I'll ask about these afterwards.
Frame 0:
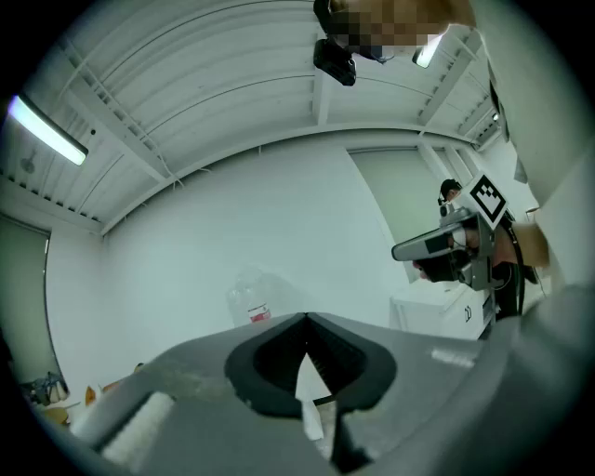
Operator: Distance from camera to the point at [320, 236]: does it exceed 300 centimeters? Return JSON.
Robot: {"estimate": false}
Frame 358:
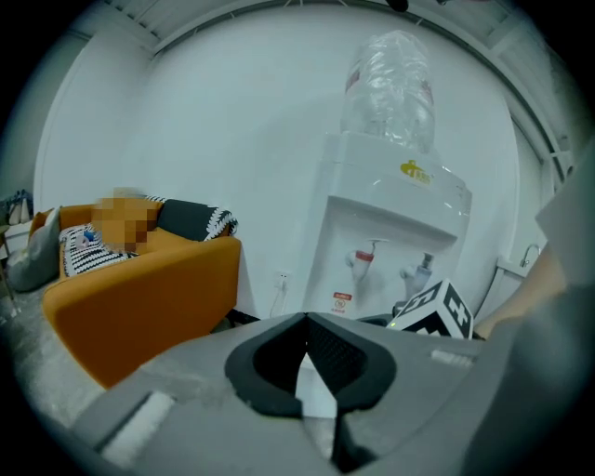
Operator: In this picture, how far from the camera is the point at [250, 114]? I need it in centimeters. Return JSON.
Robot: {"estimate_cm": 51.2}
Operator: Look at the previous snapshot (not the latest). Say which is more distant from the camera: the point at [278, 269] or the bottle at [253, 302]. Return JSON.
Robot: {"estimate": "point at [278, 269]"}
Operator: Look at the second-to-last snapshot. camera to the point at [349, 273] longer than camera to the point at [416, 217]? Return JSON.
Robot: {"estimate": false}
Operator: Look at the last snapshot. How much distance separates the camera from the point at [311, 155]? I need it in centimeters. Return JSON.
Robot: {"estimate_cm": 50.5}
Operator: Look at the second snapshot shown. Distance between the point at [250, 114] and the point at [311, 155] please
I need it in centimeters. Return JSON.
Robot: {"estimate_cm": 38.0}
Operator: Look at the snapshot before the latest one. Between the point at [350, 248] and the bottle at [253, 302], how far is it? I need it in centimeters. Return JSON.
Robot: {"estimate_cm": 80.9}
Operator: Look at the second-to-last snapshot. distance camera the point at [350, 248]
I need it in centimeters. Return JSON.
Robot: {"estimate_cm": 108.1}
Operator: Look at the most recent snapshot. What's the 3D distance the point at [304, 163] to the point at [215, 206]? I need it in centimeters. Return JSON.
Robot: {"estimate_cm": 45.3}
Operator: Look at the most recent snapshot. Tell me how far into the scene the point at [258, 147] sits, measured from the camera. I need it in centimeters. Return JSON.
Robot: {"estimate_cm": 53.3}
